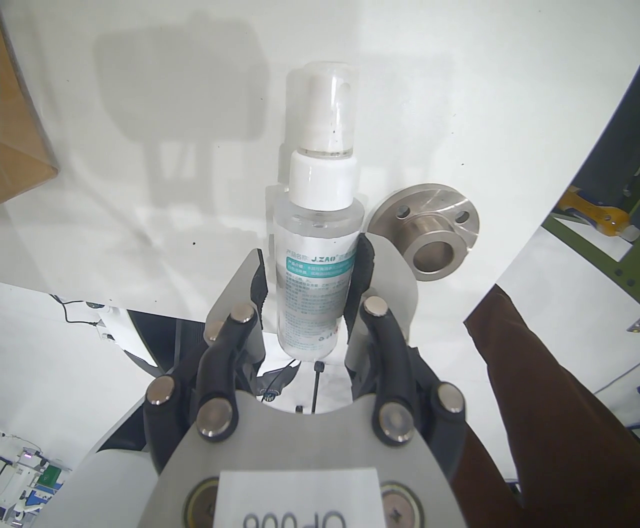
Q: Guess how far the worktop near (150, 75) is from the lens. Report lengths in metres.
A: That's 0.094 meters.
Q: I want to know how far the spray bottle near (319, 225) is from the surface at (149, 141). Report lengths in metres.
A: approx 0.092 meters
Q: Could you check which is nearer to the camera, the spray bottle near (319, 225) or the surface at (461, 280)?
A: Pretty sure it's the spray bottle near (319, 225).
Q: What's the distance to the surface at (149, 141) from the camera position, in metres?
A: Estimated at 0.110 meters.
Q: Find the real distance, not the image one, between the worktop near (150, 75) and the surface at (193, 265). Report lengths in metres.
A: Estimated: 0.101 meters.
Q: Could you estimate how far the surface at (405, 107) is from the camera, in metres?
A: Its depth is about 0.096 meters.
